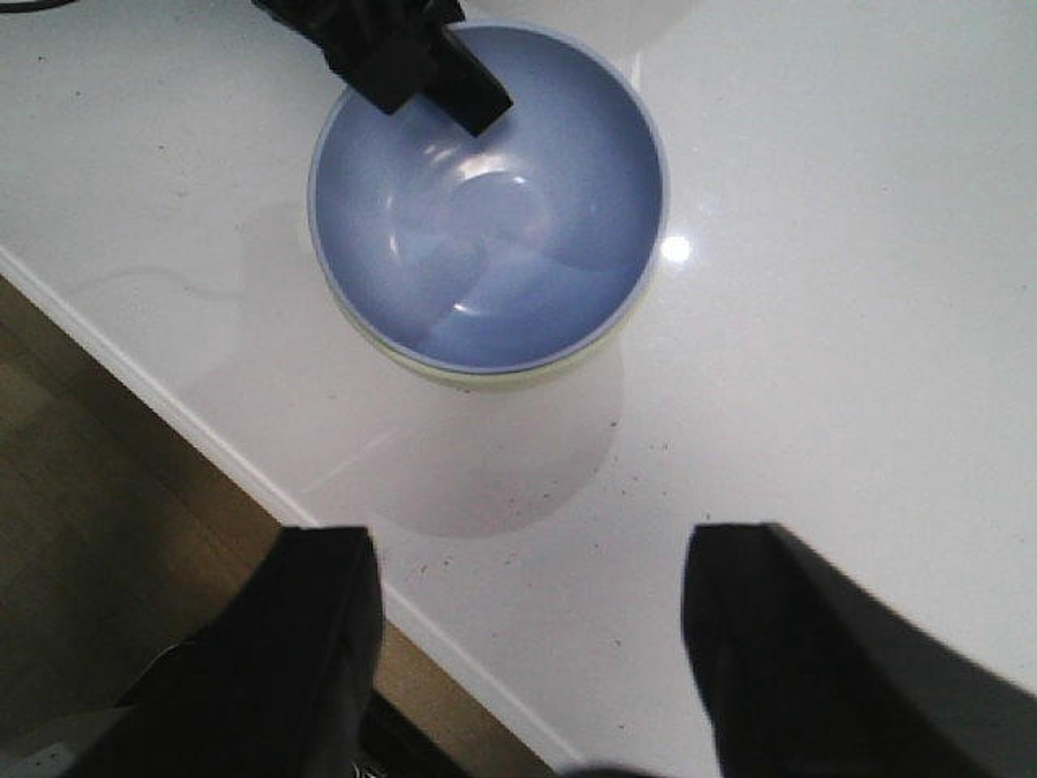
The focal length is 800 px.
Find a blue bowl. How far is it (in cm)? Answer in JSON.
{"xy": [491, 252], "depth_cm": 35.5}
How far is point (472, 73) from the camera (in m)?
0.301
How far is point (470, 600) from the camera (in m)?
0.314
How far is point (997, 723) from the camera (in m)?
0.069
